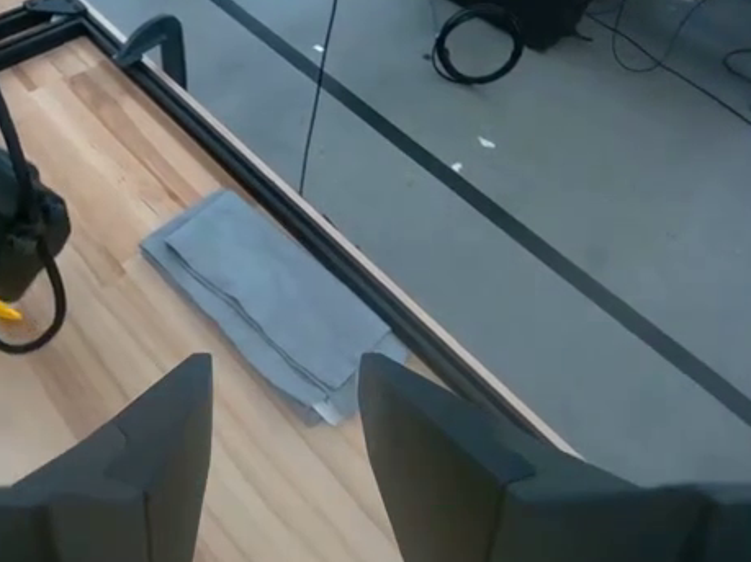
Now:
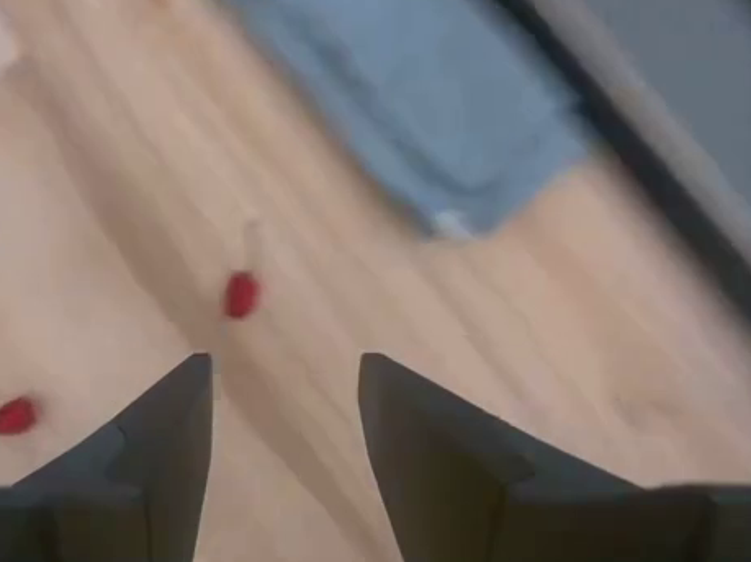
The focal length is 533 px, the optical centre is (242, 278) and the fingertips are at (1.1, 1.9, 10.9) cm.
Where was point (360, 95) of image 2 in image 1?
[258, 330]
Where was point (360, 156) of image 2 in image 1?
[263, 373]
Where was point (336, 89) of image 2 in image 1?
[241, 325]
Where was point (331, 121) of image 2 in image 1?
[239, 347]
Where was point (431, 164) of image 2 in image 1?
[308, 371]
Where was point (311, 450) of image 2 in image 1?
out of view
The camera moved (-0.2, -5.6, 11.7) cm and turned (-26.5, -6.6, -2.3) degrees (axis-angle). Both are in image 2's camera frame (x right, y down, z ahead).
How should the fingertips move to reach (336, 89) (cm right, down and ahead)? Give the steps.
In image 1: (241, 325)
Lens distortion: small
Without the rotation = (241, 325) rotated by (26.5, 6.6, 2.3) degrees = (309, 69)
Disparity in x = 309 - 336 = -27 px
Pixels from centre = 309 - 242 = 67 px
Depth = (focal length × move right - pixels from centre × move ahead) / disparity = (533 × (-0.2) - 67 × 11.7) / (-27) = (-106.6 - 783.9) / (-27) = -890.5 / (-27) = 33.0 cm
Right of the camera = (x - centre x) × depth / focal length = (336 - 242) × 33.0 / 533 = 5.8 cm
Down from the camera = (y - centre y) × depth / focal length = (89 - 278) × 33.0 / 533 = -11.7 cm
From the fingertips = (right, down, depth) - fingertips = (5.8, -11.7, 33.0) - (1.1, 1.9, 10.9) = (4.7, -13.6, 22.1) cm
Between the fingers? no
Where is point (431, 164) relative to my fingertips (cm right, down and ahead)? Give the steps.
In image 1: (308, 371)
Lens distortion: small
Without the rotation = (308, 371) rotated by (26.5, 6.6, 2.3) degrees = (376, 122)
Disparity in x = 376 - 431 = -55 px
Pixels from centre = 376 - 242 = 134 px
Depth = (focal length × move right - pixels from centre × move ahead) / disparity = (533 × (-0.2) - 134 × 11.7) / (-55) = (-106.6 - 1567.8) / (-55) = -1674.4 / (-55) = 30.4 cm
Right of the camera = (x - centre x) × depth / focal length = (431 - 242) × 30.4 / 533 = 10.8 cm
Down from the camera = (y - centre y) × depth / focal length = (164 - 278) × 30.4 / 533 = -6.5 cm
From the fingertips = (right, down, depth) - fingertips = (10.8, -6.5, 30.4) - (1.1, 1.9, 10.9) = (9.7, -8.4, 19.5) cm
Between the fingers? no
